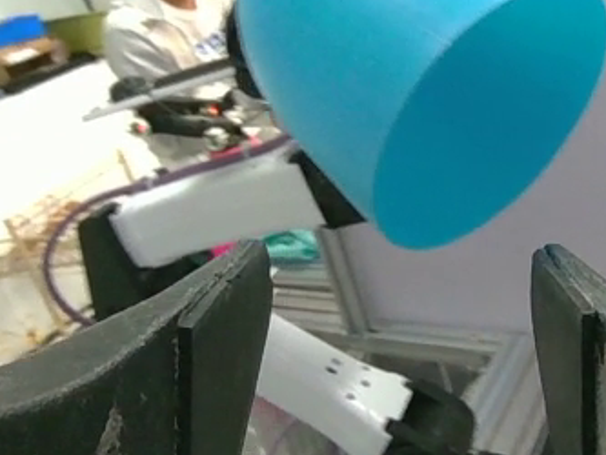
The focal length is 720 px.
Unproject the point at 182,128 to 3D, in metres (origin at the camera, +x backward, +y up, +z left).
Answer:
(-1.650, 0.224, 0.262)

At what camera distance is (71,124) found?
2.895 metres

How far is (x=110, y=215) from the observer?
1.859ft

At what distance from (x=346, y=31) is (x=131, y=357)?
96mm

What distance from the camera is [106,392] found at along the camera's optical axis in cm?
8.4

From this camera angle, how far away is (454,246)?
849mm

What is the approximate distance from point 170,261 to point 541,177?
0.390 meters

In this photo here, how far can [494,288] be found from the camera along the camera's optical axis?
33.29 inches

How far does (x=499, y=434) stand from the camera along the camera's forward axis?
2.400 feet

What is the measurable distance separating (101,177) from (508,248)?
2.426 meters

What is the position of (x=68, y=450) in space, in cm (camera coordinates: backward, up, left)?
(-7.6, -2.1, 2.2)

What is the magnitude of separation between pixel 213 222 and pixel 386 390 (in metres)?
0.196

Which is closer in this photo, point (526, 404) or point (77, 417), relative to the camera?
point (77, 417)

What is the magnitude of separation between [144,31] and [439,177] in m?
1.734

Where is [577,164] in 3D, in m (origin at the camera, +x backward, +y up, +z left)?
(-0.697, 0.063, -0.280)

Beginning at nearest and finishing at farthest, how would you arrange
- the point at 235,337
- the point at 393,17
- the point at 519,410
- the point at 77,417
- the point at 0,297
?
the point at 77,417 < the point at 235,337 < the point at 393,17 < the point at 519,410 < the point at 0,297

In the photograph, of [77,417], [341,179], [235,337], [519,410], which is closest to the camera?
[77,417]

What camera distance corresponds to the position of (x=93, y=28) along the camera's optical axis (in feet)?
10.649

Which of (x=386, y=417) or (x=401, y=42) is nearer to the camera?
(x=401, y=42)

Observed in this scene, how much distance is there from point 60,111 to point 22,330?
31.87 inches

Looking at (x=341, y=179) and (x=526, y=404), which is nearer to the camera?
(x=341, y=179)

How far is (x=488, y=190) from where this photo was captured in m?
0.182

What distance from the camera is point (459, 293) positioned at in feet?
2.896
